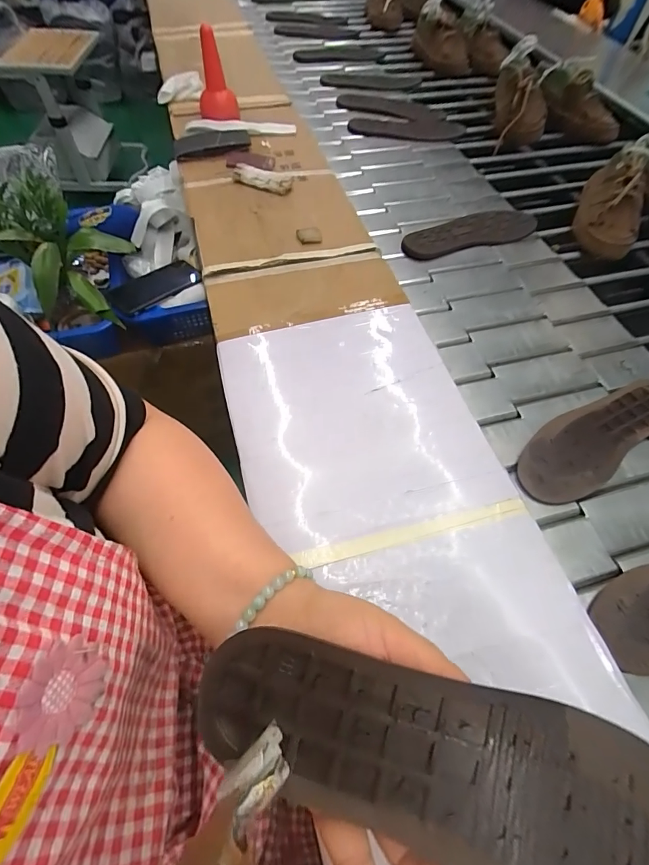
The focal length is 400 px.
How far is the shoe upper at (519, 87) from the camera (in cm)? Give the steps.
Edges: (522, 37), (520, 147)
True size ≈ 23.7 cm
Size in pixels = √((522 − 520)² + (147 − 37)²) = 110 px
Depth = focal length × true size ÷ size in pixels = 400 × 23.7 ÷ 110 = 86.2 cm
